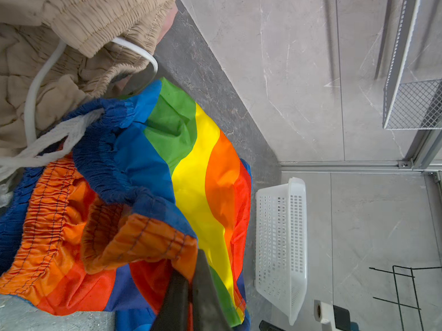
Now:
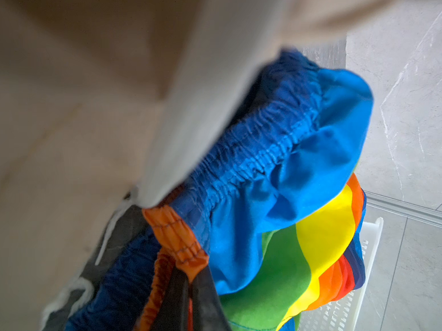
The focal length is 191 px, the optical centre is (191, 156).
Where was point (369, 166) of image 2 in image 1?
[288, 142]
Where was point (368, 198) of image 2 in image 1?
[301, 166]
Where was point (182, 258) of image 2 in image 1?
moved
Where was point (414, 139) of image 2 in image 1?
[299, 115]
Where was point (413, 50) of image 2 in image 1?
[261, 61]
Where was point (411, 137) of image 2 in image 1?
[296, 113]
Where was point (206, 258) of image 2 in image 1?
moved
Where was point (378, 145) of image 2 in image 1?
[282, 125]
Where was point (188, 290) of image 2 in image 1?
on the gripper
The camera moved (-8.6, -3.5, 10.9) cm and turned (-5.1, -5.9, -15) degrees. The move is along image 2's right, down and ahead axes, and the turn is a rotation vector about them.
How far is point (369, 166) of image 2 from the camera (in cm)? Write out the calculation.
In image 1: (288, 142)
Lens distortion: small
Corrected for the turn = (288, 142) rotated by (5.1, 5.9, 15) degrees = (317, 154)
Disparity in x = 317 - 369 = -52 px
Pixels from centre = 317 - 191 = 126 px
Depth = (focal length * move right - pixels from centre * move ahead) / disparity = (191 * (-8.6) - 126 * 10.9) / (-52) = (-1642.6 - 1373.4) / (-52) = -3016 / (-52) = 58.0 cm
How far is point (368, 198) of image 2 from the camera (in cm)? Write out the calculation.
In image 1: (301, 166)
Lens distortion: small
Corrected for the turn = (301, 166) rotated by (5.1, 5.9, 15) degrees = (323, 182)
Disparity in x = 323 - 368 = -45 px
Pixels from centre = 323 - 191 = 132 px
Depth = (focal length * move right - pixels from centre * move ahead) / disparity = (191 * (-8.6) - 132 * 10.9) / (-45) = (-1642.6 - 1438.8) / (-45) = -3081.4 / (-45) = 68.5 cm
